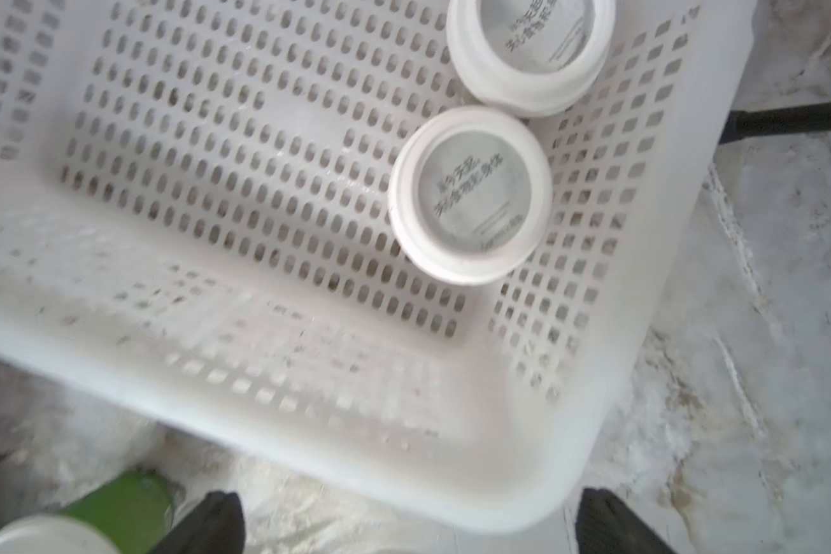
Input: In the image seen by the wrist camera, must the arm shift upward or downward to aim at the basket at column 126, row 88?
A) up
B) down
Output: A) up
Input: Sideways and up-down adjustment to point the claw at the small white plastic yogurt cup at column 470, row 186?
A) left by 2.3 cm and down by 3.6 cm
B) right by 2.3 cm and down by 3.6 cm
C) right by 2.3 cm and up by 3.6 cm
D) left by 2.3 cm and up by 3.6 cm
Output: C) right by 2.3 cm and up by 3.6 cm
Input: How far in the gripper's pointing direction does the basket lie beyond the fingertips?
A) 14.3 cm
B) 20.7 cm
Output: B) 20.7 cm
